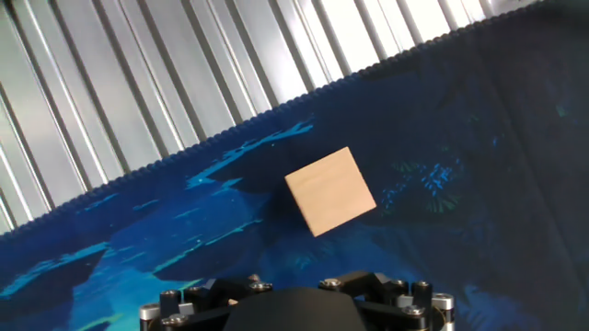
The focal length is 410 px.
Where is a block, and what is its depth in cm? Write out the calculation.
Location: (330, 191)
Opposite edges: (298, 207), (362, 176)
Span in pixels = √((362 − 298)² + (207 − 176)²) = 71 px
Real span ≈ 6.2 cm
Distance from the camera = focal length × real span / span in pixels = 410 × 6.2 / 71 = 35.8 cm
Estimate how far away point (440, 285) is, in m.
0.423
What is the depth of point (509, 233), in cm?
42.8
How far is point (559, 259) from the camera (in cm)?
43.0
